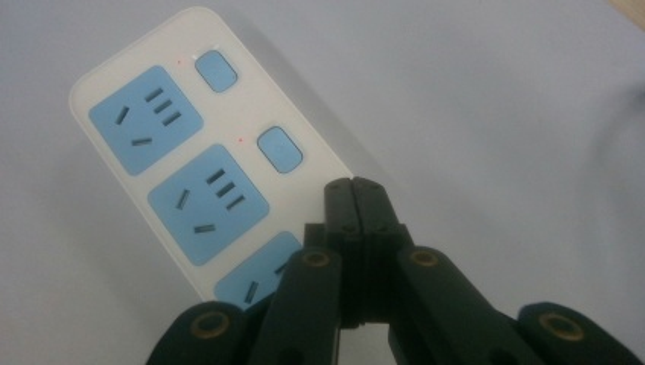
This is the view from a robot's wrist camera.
### Would the centre of the photo get closer to the power strip at column 222, row 163 if the power strip at column 222, row 163 were nudged slightly rightward?
[A] yes [B] no
[A] yes

### If the camera pans left, does the power strip at column 222, row 163 leave the frame later or earlier than whatever is at the centre right now?
[A] earlier [B] later
[B] later

